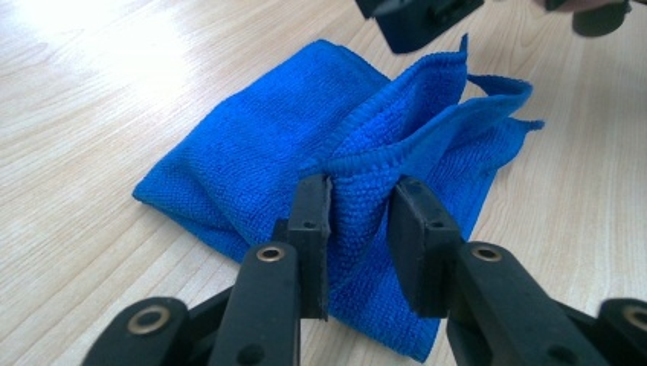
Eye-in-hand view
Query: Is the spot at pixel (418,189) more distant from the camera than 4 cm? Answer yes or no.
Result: yes
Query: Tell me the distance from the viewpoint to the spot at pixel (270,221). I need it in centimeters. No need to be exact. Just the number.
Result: 13
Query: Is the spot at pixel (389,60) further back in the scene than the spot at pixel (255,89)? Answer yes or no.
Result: yes
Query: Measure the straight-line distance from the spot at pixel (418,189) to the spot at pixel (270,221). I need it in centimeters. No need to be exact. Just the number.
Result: 6
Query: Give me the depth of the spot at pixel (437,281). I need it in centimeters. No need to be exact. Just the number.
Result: 7
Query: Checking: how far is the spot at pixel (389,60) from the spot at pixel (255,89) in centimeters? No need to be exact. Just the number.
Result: 12
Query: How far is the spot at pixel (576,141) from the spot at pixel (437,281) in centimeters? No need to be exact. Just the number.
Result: 21
